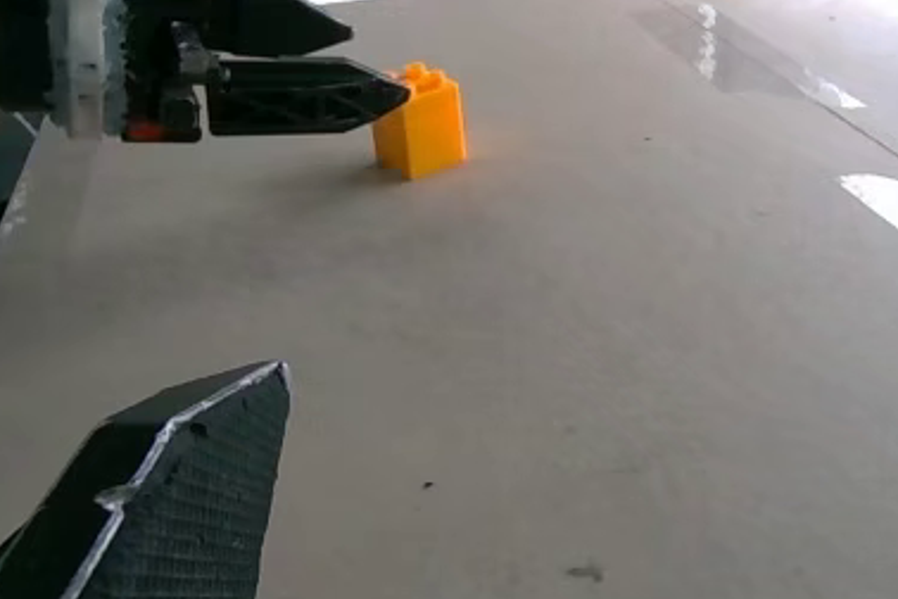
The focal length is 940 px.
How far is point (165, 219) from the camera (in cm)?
40.2
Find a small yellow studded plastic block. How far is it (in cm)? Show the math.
Location: (419, 141)
Opposite edges: (409, 65), (424, 174)
Size in the image = √((424 − 409)² + (174 − 65)²) = 110 px
Real size ≈ 5.0 cm
Depth = focal length × real size ÷ size in the image = 940 × 5.0 ÷ 110 = 42.7 cm
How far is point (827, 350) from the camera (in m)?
0.303
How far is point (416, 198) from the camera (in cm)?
40.9
